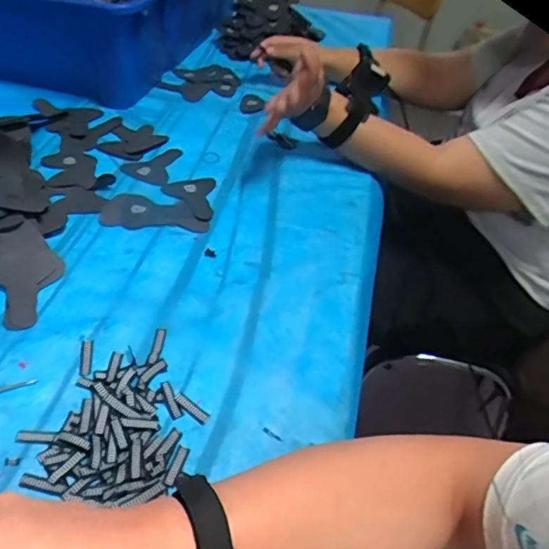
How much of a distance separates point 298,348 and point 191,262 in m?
0.161

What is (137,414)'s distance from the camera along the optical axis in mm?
439

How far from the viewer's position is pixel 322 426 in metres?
0.459

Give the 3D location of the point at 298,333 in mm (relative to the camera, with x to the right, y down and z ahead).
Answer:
(23, 59, 528)

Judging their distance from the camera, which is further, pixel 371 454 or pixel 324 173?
pixel 324 173

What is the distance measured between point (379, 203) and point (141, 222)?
1.052ft

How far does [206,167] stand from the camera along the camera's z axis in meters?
0.731

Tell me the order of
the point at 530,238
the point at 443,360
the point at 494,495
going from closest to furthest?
the point at 494,495 → the point at 530,238 → the point at 443,360

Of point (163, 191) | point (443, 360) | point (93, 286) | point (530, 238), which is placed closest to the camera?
point (93, 286)

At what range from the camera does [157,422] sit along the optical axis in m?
0.436

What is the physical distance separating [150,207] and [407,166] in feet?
1.184

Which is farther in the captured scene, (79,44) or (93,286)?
(79,44)

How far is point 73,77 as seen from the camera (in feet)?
2.849

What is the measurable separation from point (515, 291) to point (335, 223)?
12.79 inches

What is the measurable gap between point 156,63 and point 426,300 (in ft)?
1.988

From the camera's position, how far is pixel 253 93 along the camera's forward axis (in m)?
0.897

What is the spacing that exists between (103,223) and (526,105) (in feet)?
1.756

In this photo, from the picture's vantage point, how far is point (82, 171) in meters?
0.700

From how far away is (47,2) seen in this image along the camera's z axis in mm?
760

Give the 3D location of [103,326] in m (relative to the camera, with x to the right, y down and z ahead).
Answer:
(-0.167, 0.051, 0.503)

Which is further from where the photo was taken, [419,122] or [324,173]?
[419,122]

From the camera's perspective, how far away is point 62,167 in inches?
27.64

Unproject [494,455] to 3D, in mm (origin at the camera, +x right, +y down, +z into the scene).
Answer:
(158, 130, 401)
